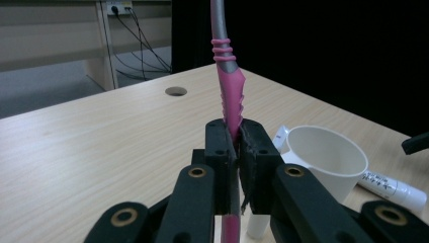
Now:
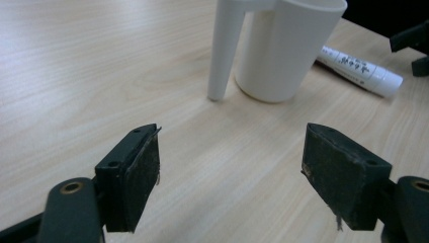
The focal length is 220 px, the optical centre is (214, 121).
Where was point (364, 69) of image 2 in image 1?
[386, 186]
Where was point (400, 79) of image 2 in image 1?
[423, 196]
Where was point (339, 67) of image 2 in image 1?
[363, 183]
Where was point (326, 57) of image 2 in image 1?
hidden
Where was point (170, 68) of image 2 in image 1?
hidden
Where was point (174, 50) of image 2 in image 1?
hidden
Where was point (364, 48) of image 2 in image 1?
[376, 145]
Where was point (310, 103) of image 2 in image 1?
hidden
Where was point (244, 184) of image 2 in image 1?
out of view
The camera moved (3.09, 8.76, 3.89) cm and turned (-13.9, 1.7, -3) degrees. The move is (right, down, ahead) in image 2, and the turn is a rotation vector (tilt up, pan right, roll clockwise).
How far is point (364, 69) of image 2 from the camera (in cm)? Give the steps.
Match in image 1: (386, 186)
Lens distortion: small
Corrected for the turn = (386, 186) rotated by (13.9, -1.7, 3) degrees = (367, 138)
Parallax in y = 138 - 69 = 69 px
Pixels from centre = 138 - 121 = 17 px
Depth = (focal length * move down - pixels from centre * move ahead) / parallax = (220 * 8.76 - 17 * 3.89) / 69 = (1927.2 - 66.13) / 69 = 1861.07 / 69 = 27.0 cm
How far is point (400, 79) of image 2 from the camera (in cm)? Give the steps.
Match in image 1: (423, 196)
Lens distortion: small
Corrected for the turn = (423, 196) rotated by (13.9, -1.7, 3) degrees = (398, 148)
Parallax in y = 148 - 79 = 69 px
Pixels from centre = 148 - 121 = 27 px
Depth = (focal length * move down - pixels from centre * move ahead) / parallax = (220 * 8.76 - 27 * 3.89) / 69 = (1927.2 - 105.03) / 69 = 1822.17 / 69 = 26.4 cm
